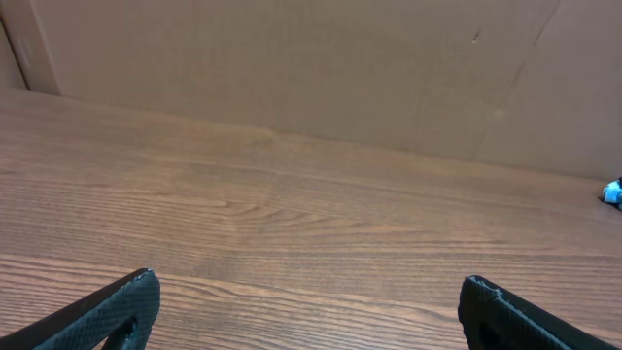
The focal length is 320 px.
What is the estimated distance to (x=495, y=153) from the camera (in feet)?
2.085

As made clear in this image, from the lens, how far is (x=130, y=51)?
1.775 ft

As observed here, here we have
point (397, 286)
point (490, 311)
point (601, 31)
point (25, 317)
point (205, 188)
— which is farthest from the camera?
point (601, 31)

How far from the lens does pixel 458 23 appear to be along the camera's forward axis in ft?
1.642

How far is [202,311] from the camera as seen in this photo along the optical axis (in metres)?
0.266

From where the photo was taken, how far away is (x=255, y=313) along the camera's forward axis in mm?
273

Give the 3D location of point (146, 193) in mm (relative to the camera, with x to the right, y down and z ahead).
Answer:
(-204, 22, 387)

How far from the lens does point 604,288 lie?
1.228 feet

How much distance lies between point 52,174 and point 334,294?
375mm

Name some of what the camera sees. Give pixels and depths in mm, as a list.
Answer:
- brown cardboard wall (321, 68): 548 mm

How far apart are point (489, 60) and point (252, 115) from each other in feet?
1.408

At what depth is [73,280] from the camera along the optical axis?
0.271m

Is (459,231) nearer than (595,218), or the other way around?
(459,231)

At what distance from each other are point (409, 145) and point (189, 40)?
1.466 feet

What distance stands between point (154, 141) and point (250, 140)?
0.155 m

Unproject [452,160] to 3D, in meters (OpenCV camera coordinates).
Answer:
(0.280, -0.030, 0.629)

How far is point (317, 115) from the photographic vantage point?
0.599 metres

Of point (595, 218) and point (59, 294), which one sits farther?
point (595, 218)
